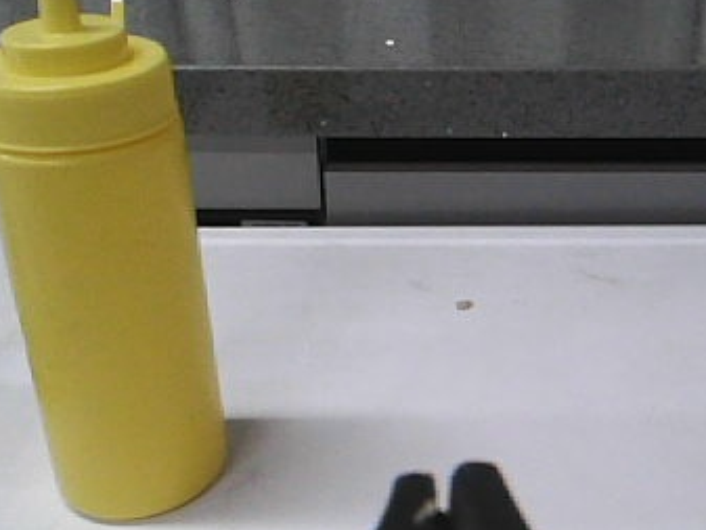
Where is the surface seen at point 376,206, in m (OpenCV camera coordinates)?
(0.014, -0.034, 0.605)

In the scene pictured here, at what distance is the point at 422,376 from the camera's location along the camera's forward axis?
1.499 feet

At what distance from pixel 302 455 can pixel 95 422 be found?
87 mm

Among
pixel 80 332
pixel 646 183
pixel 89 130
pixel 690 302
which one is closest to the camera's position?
pixel 89 130

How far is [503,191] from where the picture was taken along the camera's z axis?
592 mm

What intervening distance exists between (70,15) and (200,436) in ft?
0.50

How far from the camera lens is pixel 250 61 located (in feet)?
1.85

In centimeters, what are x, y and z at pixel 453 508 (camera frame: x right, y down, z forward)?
(1.0, 2.4, 10.0)

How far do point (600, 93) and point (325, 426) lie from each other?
23.9cm

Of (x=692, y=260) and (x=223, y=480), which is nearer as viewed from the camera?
(x=223, y=480)

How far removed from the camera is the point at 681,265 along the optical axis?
1.753ft

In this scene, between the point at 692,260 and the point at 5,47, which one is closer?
the point at 5,47

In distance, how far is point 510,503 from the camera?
0.10 m

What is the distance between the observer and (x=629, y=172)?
578 millimetres

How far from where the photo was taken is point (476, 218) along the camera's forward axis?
0.60 meters

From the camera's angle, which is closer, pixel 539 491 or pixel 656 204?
pixel 539 491

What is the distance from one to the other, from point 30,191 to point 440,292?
9.82 inches

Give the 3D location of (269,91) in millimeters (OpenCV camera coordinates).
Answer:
(-44, -93, 558)

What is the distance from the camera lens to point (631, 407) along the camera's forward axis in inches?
16.76

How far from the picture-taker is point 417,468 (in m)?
0.40

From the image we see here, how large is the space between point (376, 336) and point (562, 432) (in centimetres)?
11.2

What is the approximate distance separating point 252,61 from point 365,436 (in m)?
0.24

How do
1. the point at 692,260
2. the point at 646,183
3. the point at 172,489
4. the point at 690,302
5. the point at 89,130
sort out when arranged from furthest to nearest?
the point at 646,183
the point at 692,260
the point at 690,302
the point at 172,489
the point at 89,130
